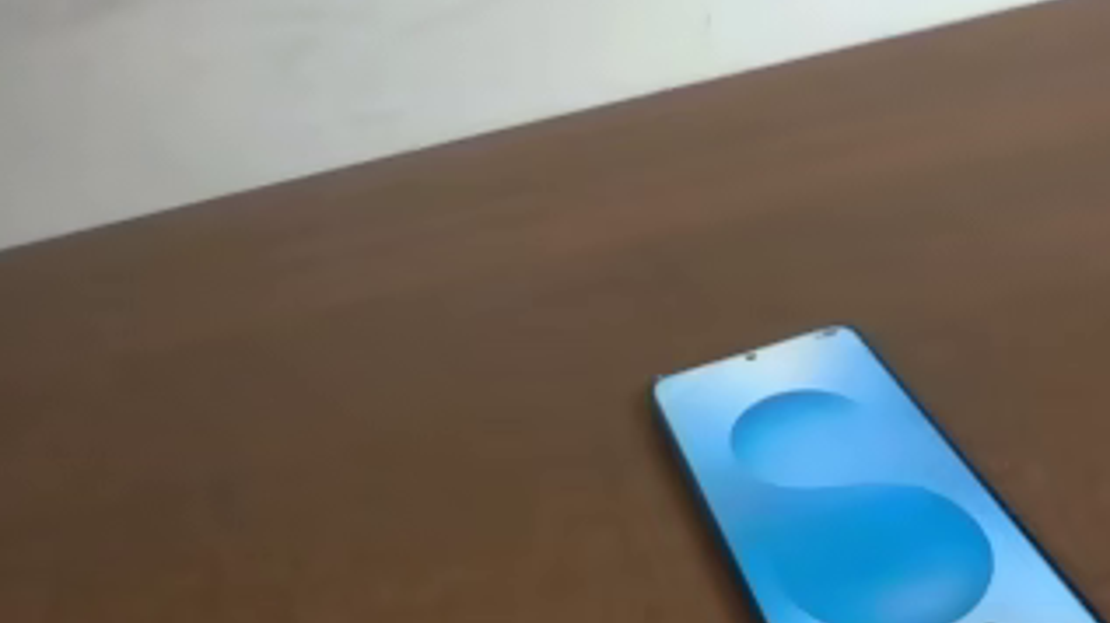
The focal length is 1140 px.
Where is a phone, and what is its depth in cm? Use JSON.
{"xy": [884, 554], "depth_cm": 31.0}
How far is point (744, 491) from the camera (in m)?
0.34
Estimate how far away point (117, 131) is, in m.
0.62
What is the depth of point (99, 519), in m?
0.41
